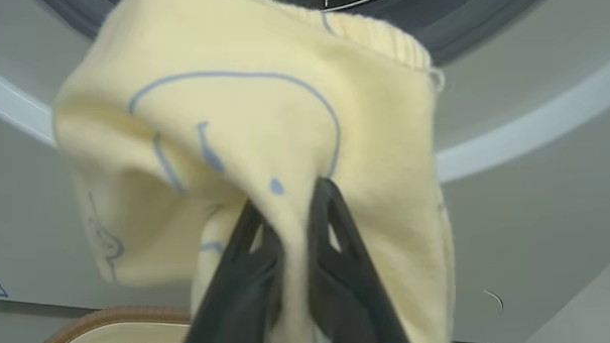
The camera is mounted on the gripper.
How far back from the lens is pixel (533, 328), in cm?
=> about 48.0 cm
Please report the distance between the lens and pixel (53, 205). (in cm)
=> about 35.5 cm
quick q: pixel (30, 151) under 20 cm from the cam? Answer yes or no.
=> no
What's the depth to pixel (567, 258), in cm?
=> about 38.9 cm
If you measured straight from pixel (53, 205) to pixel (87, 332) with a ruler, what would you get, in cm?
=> about 9.2 cm
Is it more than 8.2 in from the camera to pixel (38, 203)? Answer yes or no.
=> yes
